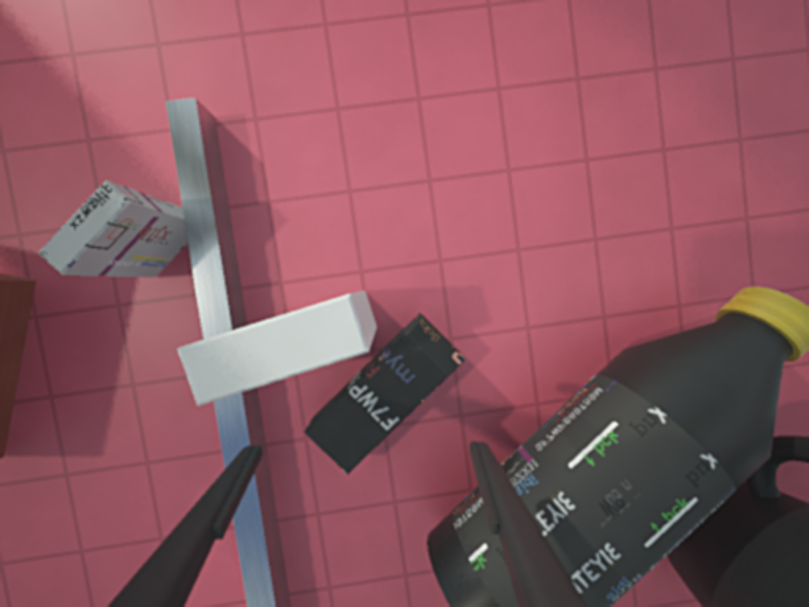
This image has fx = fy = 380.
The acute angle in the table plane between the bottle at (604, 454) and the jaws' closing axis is 43 degrees.
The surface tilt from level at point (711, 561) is 84 degrees.
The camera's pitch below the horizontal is 86 degrees.
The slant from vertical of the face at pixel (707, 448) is 79 degrees.
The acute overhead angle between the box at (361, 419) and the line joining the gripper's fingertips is 44 degrees.
